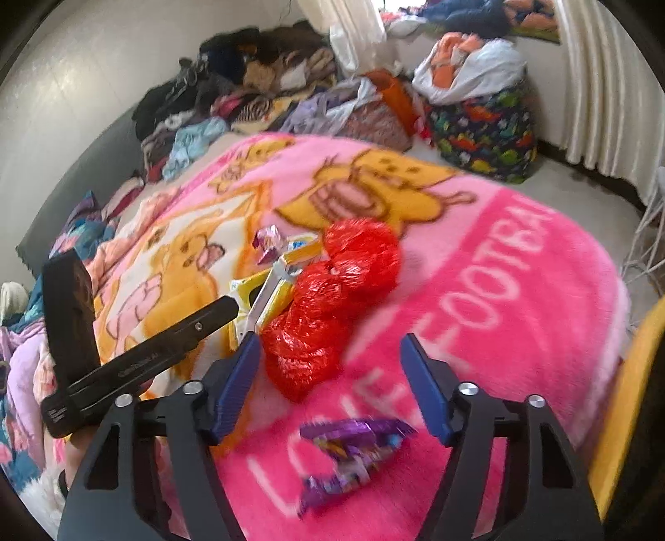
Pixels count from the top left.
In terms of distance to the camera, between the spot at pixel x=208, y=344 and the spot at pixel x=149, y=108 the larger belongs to the spot at pixel x=149, y=108.
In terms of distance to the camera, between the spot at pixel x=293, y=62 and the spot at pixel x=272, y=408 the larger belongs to the spot at pixel x=293, y=62.
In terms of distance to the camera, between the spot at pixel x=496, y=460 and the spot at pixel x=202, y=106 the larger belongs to the spot at pixel x=202, y=106.
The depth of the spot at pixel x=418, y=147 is 1253mm.
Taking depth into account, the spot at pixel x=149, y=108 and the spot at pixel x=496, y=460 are 1979mm apart.
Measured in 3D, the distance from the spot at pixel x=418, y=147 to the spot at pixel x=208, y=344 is 1429mm.
